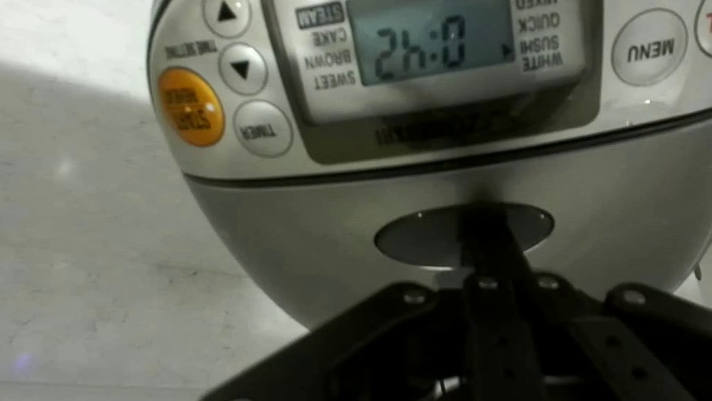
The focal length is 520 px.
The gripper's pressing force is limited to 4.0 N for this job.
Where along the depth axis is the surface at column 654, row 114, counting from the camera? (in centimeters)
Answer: 14.5 centimetres
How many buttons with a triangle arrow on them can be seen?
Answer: Two arrow buttons
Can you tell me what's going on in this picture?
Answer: A black gripper is reaching toward the dark oval on the front of a silver rice cooker, whose display and buttons appear upside down on a pale surface.
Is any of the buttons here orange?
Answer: Yes, one of the buttons is orange.
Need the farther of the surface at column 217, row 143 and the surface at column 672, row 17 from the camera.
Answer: The surface at column 217, row 143
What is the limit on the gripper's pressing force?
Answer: The pressing force is limited to 4.0 N.
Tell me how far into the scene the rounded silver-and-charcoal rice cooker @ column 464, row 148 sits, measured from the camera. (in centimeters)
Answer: 15.2 centimetres
